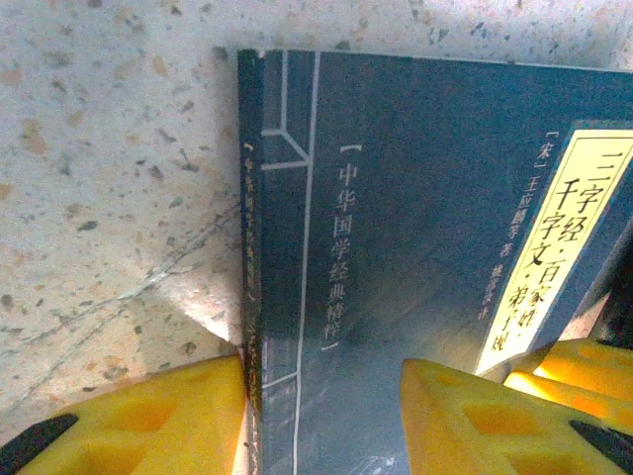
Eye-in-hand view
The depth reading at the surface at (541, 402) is 6.9 cm.
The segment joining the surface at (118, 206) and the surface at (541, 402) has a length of 8.1 cm.
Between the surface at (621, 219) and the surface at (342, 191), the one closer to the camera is the surface at (342, 191).
